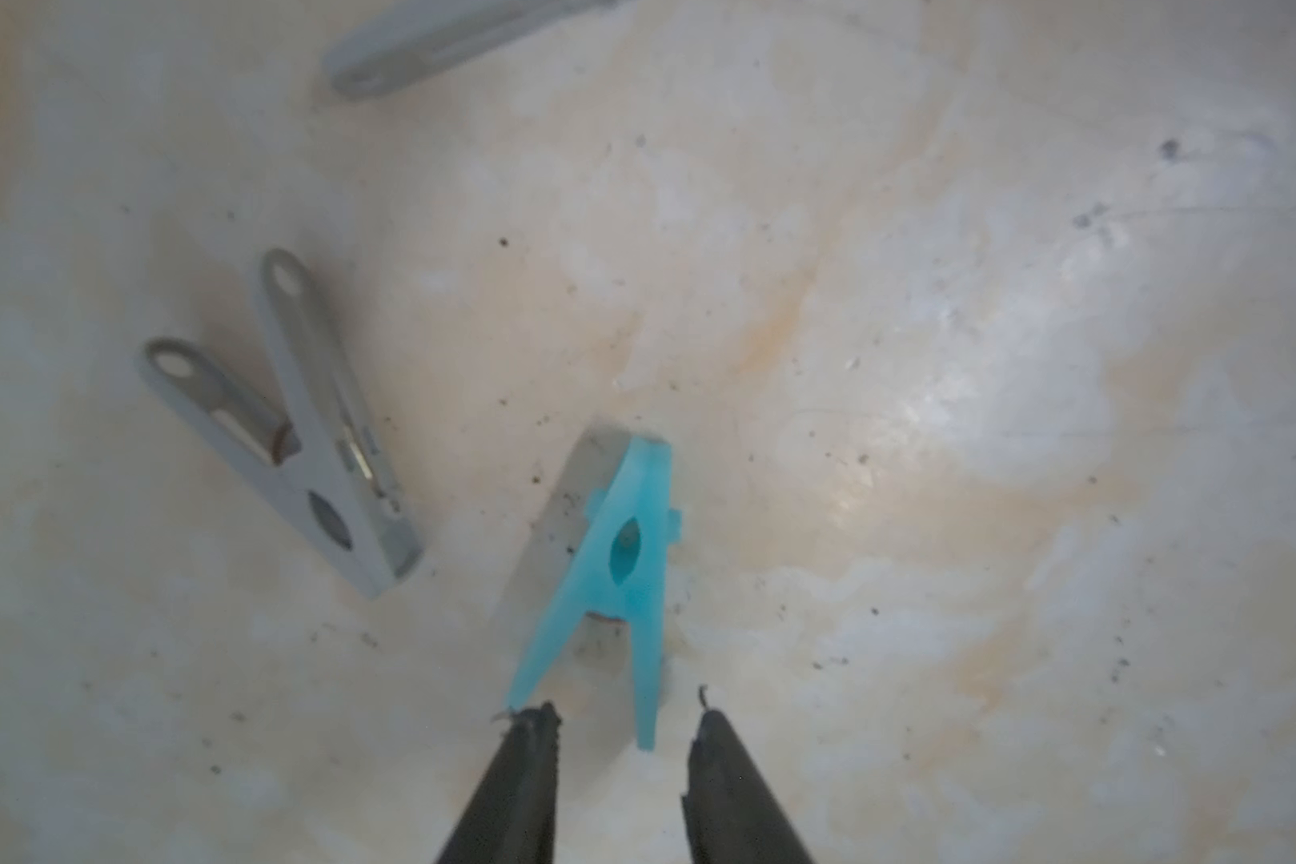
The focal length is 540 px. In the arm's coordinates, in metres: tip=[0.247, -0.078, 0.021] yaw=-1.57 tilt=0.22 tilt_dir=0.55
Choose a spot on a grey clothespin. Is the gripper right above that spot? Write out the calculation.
Grey clothespin: at (300, 427)
Going straight down, the gripper lands at: (609, 676)
Offset right in the picture ≈ -0.048 m
Offset up in the picture ≈ 0.050 m
Picture right, in the arm's axes = (cos(yaw), sin(yaw)) = (cos(-1.57), sin(-1.57)) = (0.001, -1.000)
Picture up, in the arm's axes = (-sin(yaw), cos(yaw)) = (1.000, 0.001)
Move = offset right × picture right + offset up × picture up = -0.048 × (0.001, -1.000) + 0.050 × (1.000, 0.001) = (0.050, 0.048) m
Target = tip + move = (0.247, -0.078) + (0.050, 0.048) = (0.297, -0.030) m
Distance to move = √(0.050² + 0.048²) = 0.069 m
Lined up (within 0.02 m)? 0.069 ≥ 0.02, so no
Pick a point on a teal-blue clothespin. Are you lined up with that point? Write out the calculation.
Teal-blue clothespin: at (619, 568)
Going straight down, the gripper lands at: (609, 676)
Offset right in the picture ≈ 0.003 m
Offset up in the picture ≈ 0.027 m
Picture right, in the arm's axes = (cos(yaw), sin(yaw)) = (cos(-1.57), sin(-1.57)) = (0.001, -1.000)
Picture up, in the arm's axes = (-sin(yaw), cos(yaw)) = (1.000, 0.001)
Move = offset right × picture right + offset up × picture up = 0.003 × (0.001, -1.000) + 0.027 × (1.000, 0.001) = (0.027, -0.003) m
Target = tip + move = (0.247, -0.078) + (0.027, -0.003) = (0.274, -0.081) m
Distance to move = √(0.027² + (-0.003)²) = 0.027 m
Lined up (within 0.02 m)? 0.027 ≥ 0.02, so no
